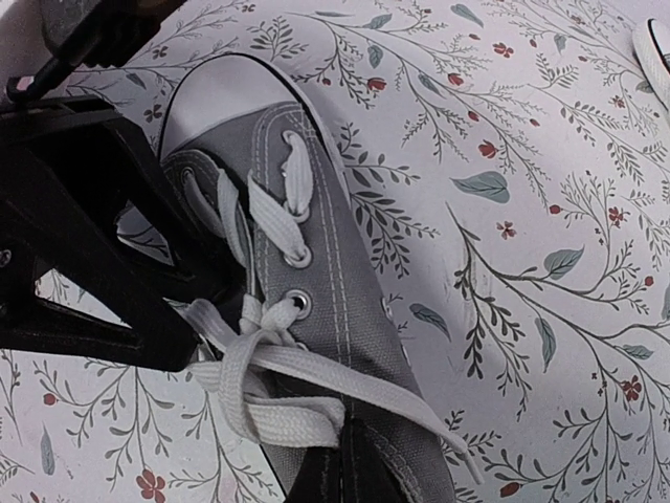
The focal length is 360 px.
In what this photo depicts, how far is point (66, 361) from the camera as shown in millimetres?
150

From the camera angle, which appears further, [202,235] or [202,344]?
[202,235]

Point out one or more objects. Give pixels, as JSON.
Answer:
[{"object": "half-made knot", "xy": [249, 327]}]

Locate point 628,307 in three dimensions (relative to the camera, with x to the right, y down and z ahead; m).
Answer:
(0.172, 0.034, 0.160)

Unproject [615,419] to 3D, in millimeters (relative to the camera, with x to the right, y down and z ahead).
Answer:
(155, 95, 141)

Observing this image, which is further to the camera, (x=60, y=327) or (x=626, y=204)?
(x=626, y=204)

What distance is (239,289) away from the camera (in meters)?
0.128

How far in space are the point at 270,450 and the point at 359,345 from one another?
4.7 cm

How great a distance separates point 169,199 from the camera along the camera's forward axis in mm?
118

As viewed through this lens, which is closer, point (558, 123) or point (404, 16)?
point (558, 123)

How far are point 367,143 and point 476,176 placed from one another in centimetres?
6.3

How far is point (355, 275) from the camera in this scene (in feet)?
0.371

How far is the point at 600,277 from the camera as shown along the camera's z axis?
0.165 meters

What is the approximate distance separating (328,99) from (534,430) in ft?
0.697

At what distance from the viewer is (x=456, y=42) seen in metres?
0.216

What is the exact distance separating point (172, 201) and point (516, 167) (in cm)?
17.9

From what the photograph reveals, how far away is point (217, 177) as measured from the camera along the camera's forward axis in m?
0.129

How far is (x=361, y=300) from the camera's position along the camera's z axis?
109 mm
